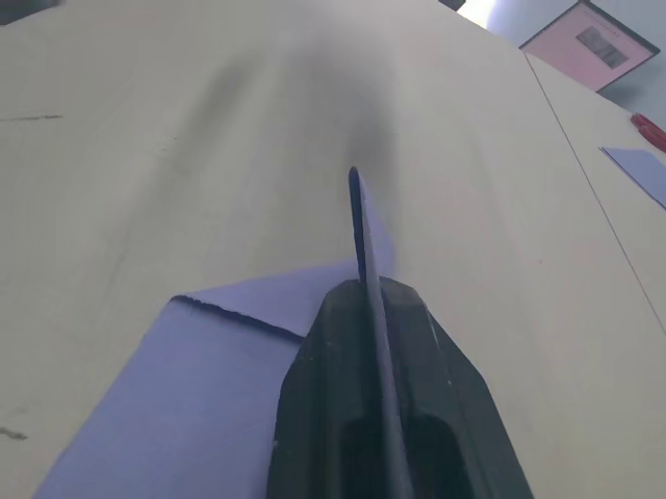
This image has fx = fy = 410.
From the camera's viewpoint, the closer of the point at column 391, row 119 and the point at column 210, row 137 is the point at column 210, row 137.
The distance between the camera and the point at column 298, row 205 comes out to 166 millimeters.
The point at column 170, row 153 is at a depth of 154 millimeters.
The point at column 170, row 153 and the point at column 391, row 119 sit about 142 millimeters from each other.
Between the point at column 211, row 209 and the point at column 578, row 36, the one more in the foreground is the point at column 211, row 209.
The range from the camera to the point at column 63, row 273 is 109 millimeters.
